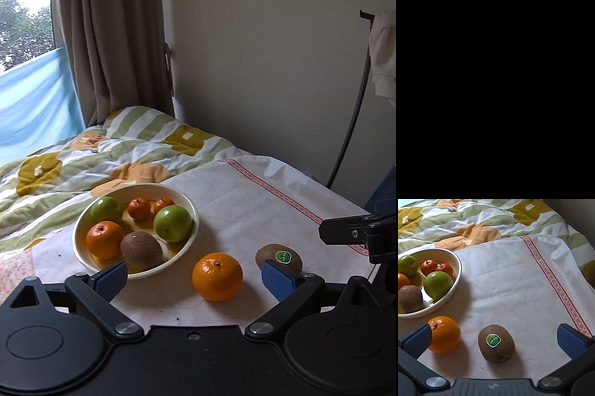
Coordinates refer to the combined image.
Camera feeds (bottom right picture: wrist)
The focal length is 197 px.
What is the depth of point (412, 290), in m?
0.349
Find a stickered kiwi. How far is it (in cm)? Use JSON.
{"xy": [496, 347], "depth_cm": 25.9}
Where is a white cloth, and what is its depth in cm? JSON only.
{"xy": [516, 279], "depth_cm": 39.7}
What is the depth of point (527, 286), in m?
0.380
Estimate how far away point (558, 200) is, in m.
1.181
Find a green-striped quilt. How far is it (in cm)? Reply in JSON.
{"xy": [437, 222], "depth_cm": 93.0}
